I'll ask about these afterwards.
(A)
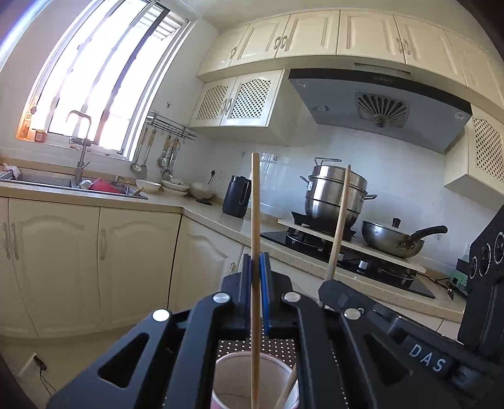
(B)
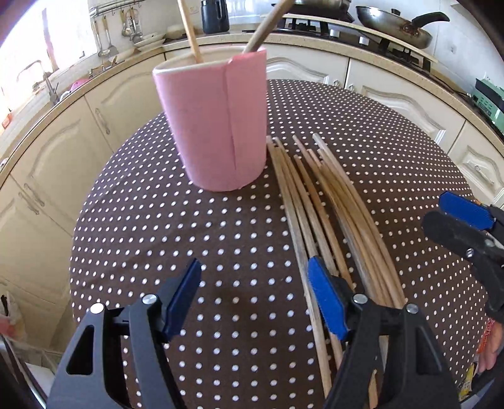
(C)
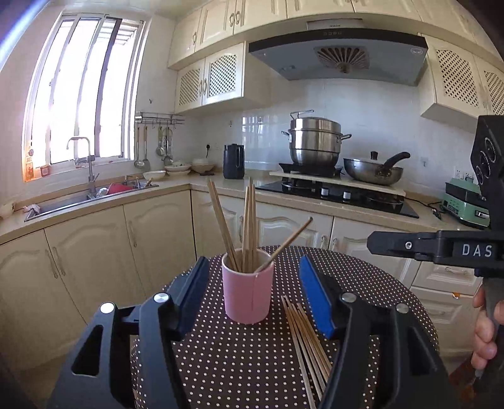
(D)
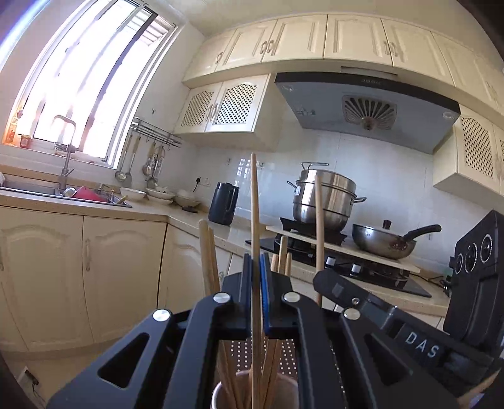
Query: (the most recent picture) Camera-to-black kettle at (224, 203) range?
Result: Maybe 107 centimetres.
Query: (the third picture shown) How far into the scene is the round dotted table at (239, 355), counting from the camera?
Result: Roughly 23 centimetres from the viewpoint.
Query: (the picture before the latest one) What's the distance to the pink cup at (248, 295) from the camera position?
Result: That's 27 centimetres.
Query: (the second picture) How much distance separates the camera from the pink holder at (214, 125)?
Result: About 12 centimetres from the camera.
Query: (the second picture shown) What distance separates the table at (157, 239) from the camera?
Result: The camera is 15 centimetres from the table at (157, 239).
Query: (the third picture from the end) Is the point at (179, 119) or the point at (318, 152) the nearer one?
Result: The closer one is the point at (179, 119).
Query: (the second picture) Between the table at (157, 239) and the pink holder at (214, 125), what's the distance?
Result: ~10 centimetres
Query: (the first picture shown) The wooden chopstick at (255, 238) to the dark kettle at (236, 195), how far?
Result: Roughly 98 centimetres.
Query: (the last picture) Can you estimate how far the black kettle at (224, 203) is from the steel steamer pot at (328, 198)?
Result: roughly 56 centimetres
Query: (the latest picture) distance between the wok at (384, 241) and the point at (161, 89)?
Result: About 167 centimetres apart.
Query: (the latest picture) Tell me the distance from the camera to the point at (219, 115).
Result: 116 centimetres.
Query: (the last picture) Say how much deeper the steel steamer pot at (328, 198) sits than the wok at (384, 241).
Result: by 17 centimetres
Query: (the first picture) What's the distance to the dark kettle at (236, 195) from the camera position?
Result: Its depth is about 110 centimetres.
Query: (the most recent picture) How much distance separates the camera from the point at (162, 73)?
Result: Estimated at 110 centimetres.
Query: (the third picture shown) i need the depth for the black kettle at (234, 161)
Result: Depth: 122 centimetres.
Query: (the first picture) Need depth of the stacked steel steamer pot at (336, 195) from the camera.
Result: Approximately 76 centimetres.
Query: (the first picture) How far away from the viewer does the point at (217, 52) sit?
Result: 118 centimetres, roughly.
